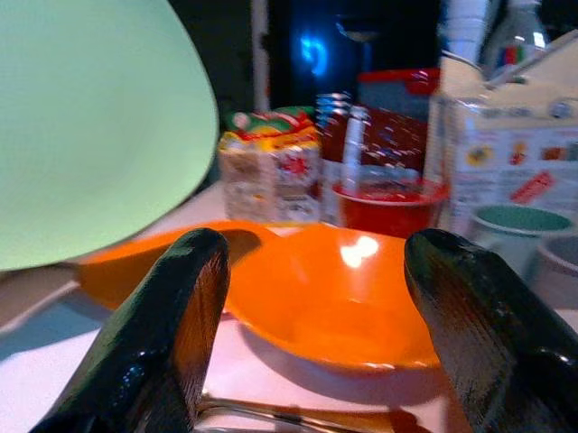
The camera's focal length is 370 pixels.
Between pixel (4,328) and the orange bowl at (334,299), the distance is 28.5 cm.
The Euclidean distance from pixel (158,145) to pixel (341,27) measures 43.7 cm.
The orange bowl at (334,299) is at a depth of 32.6 cm.
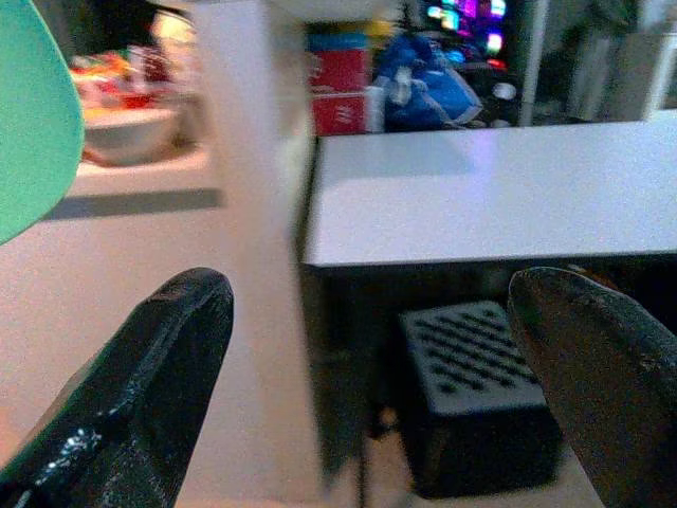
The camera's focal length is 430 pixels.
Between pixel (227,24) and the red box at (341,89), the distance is 57.1 cm.
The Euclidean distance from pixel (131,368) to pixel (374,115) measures 110.1 cm.
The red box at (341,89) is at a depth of 106.0 cm.
